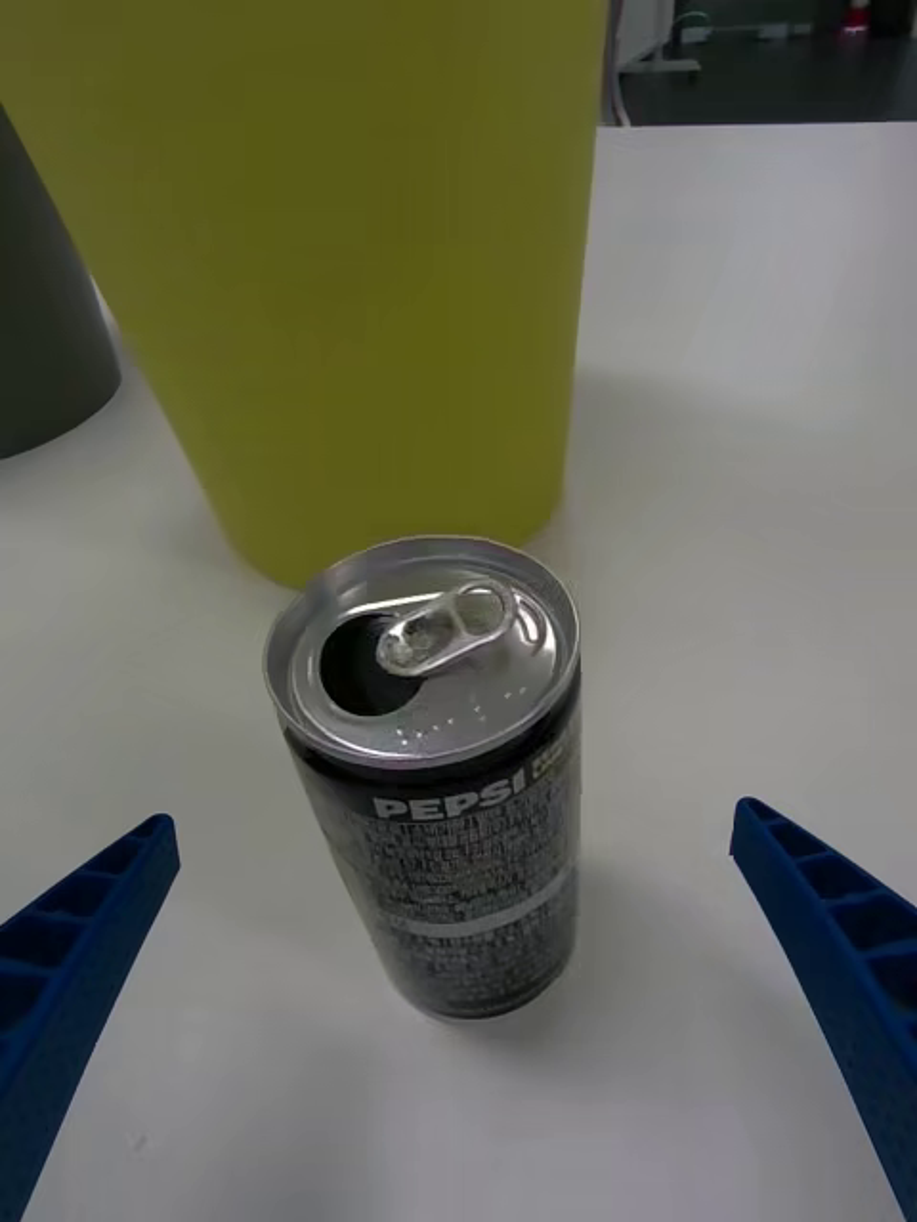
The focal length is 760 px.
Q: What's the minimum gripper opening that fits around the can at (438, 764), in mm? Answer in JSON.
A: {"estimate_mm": 49}
